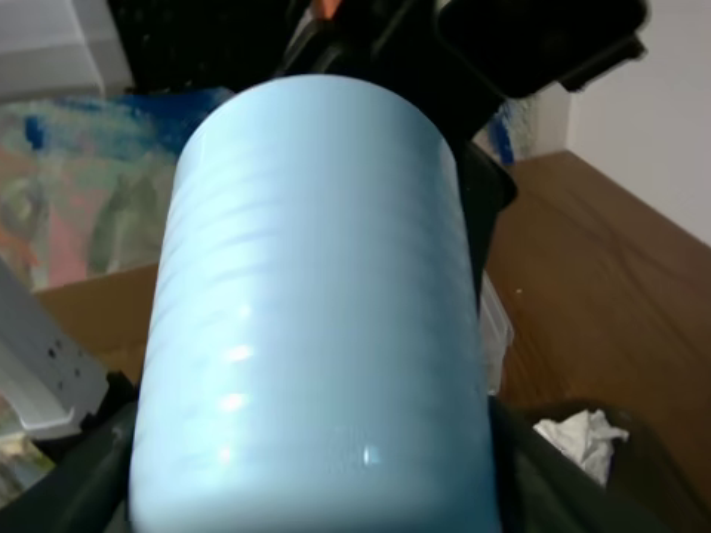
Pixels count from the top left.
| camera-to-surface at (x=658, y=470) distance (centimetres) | 45.3 |
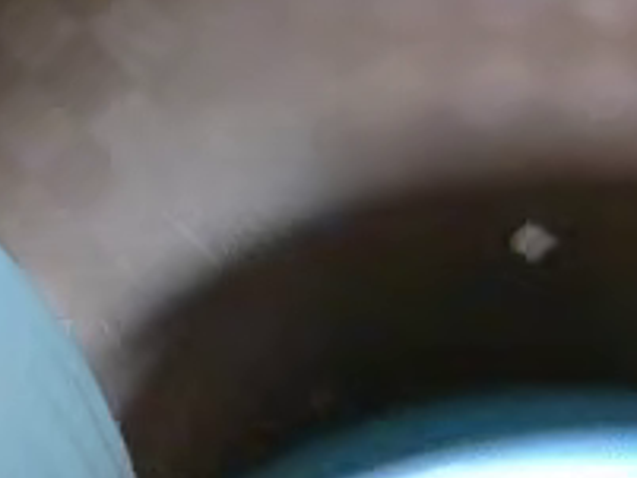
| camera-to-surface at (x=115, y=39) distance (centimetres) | 17.6 |
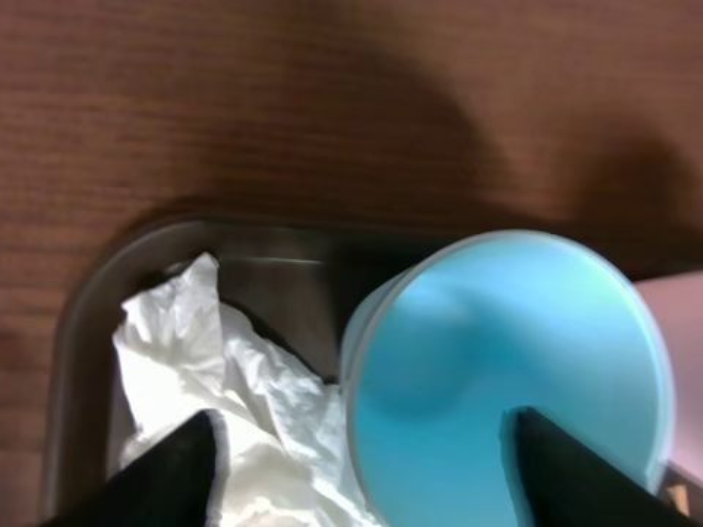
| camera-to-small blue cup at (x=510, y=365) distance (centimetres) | 15.9 |
